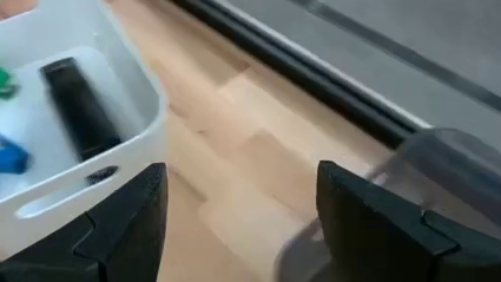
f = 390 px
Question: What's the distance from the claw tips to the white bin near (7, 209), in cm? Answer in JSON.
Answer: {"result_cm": 14.2}

